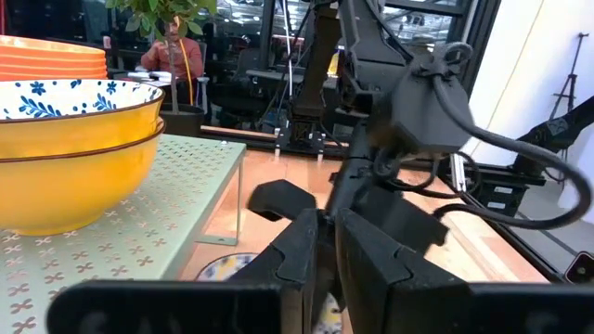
how much do i slide the jaws over and up or down so they're lined up on the top orange bowl at pixel (21, 46)
Use mm.
226 to the left, 66 up
the depth at the top orange bowl at pixel (21, 46) in mm? Just the number.
230
